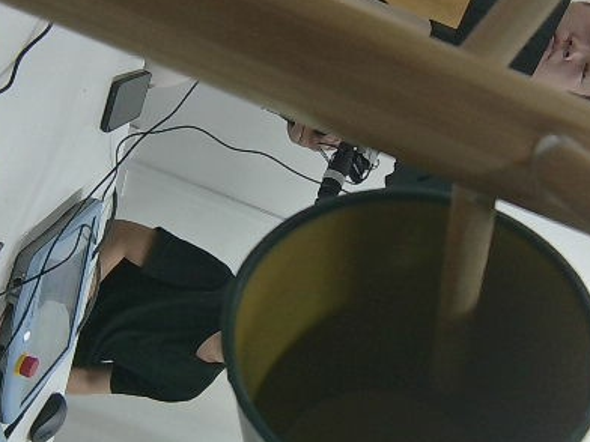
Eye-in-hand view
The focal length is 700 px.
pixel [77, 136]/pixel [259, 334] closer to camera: Pixel [259, 334].
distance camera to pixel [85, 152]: 100.3 cm.
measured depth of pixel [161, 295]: 172.5 cm.
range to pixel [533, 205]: 13.7 cm.
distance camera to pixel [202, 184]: 261.3 cm.
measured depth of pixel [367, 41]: 13.1 cm.
